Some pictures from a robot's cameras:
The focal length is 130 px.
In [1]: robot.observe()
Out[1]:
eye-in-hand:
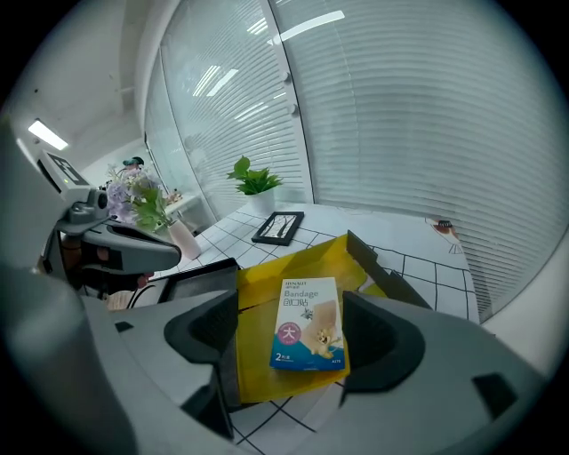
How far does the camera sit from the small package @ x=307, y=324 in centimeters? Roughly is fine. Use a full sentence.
Seen from the camera, the small package @ x=307, y=324 lies at a depth of 15 cm.

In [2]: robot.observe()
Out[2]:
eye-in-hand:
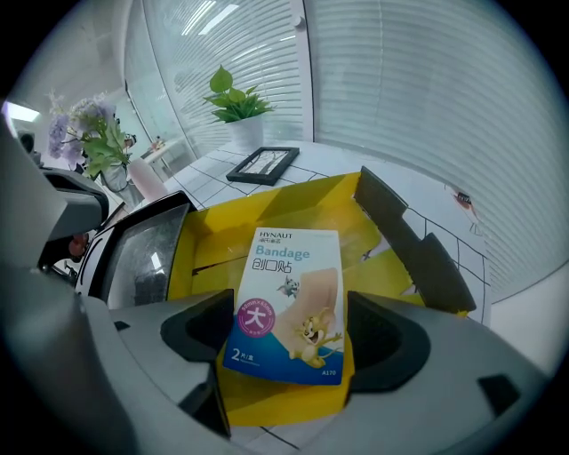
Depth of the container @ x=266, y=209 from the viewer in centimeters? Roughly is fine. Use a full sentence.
Looking through the camera, the container @ x=266, y=209 is about 17 cm away.

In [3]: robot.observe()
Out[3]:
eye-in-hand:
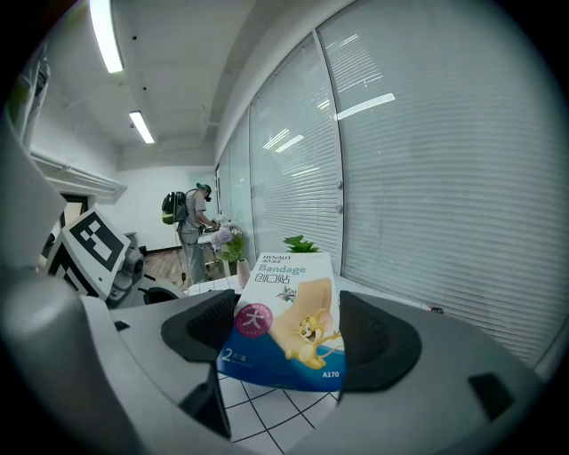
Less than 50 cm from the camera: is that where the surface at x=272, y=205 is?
No

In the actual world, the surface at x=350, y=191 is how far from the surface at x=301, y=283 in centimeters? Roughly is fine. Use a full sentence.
The direct distance between the surface at x=350, y=191 and the surface at x=301, y=283 works out to 55 cm.

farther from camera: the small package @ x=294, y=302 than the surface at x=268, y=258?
No

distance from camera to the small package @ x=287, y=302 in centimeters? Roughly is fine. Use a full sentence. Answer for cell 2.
The z-distance from the camera to the small package @ x=287, y=302 is 10 cm.

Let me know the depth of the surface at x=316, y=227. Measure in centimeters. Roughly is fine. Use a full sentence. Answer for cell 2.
From where the picture was taken, the surface at x=316, y=227 is about 17 cm away.

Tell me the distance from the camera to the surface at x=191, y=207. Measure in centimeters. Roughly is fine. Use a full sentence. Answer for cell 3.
The camera depth at the surface at x=191, y=207 is 148 cm.

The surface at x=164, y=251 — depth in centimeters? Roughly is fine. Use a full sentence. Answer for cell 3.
Measured from the camera, the surface at x=164, y=251 is 323 cm away.

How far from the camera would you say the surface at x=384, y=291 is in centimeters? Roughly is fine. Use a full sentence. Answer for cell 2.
The distance from the camera to the surface at x=384, y=291 is 11 cm.

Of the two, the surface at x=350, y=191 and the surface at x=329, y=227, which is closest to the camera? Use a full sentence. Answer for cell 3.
When the surface at x=350, y=191 and the surface at x=329, y=227 are compared by distance to the camera, the closer is the surface at x=350, y=191.

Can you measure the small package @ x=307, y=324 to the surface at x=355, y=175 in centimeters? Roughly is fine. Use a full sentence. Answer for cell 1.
The small package @ x=307, y=324 and the surface at x=355, y=175 sit about 41 cm from each other.

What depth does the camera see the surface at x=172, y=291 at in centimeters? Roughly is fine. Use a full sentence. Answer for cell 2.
The surface at x=172, y=291 is at a depth of 8 cm.

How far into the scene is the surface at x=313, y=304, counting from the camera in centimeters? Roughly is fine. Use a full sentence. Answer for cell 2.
Seen from the camera, the surface at x=313, y=304 lies at a depth of 9 cm.

